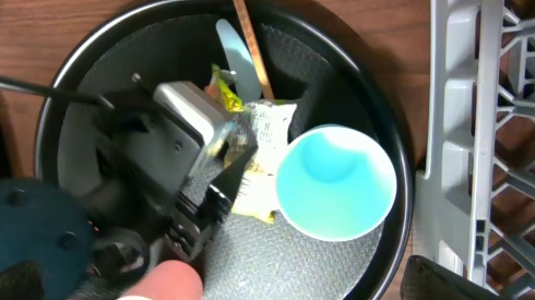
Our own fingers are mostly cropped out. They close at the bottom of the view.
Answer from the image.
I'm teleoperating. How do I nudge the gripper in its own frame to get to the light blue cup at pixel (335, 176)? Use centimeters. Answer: Right 9.4 centimetres, down 6.6 centimetres, forward 19.3 centimetres
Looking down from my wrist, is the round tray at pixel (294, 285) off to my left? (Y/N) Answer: N
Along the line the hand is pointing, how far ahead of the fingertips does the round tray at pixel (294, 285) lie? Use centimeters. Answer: 18.9 centimetres
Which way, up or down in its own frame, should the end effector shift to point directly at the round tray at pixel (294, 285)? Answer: Down
